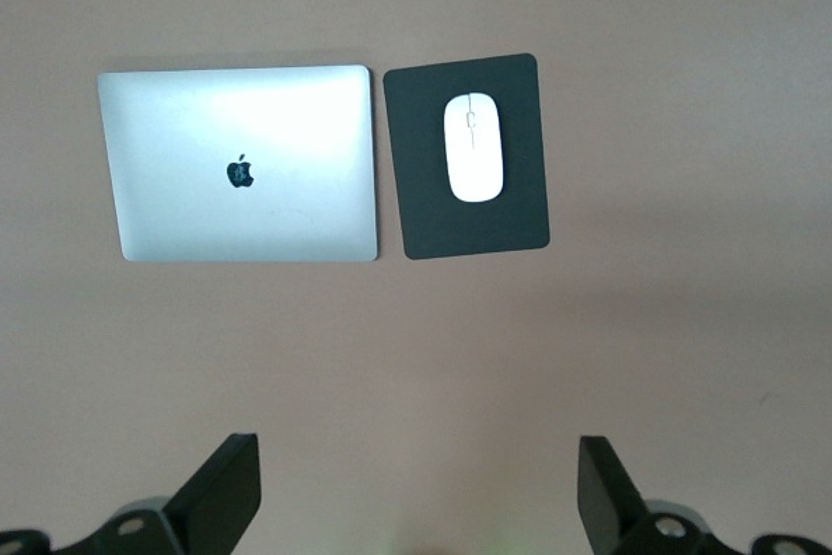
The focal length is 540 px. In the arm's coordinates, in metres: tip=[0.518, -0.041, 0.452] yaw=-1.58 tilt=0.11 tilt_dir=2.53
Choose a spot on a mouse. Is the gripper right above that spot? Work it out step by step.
Mouse: at (474, 157)
Where the gripper would land: (468, 241)
Offset right in the image ≈ 0.008 m
Offset up in the image ≈ 0.093 m
Image right, in the arm's axes = (cos(yaw), sin(yaw)) = (cos(-1.58), sin(-1.58)) = (-0.009, -1.000)
Image up, in the arm's axes = (-sin(yaw), cos(yaw)) = (1.000, -0.009)
Move = offset right · image right + offset up · image up = 0.008 · (-0.009, -1.000) + 0.093 · (1.000, -0.009) = (0.093, -0.009) m
Target = tip + move = (0.518, -0.041) + (0.093, -0.009) = (0.611, -0.050) m
Distance to move = √(0.093² + (-0.009)²) = 0.093 m
Lined up (within 0.02 m)? 0.093 ≥ 0.02, so no
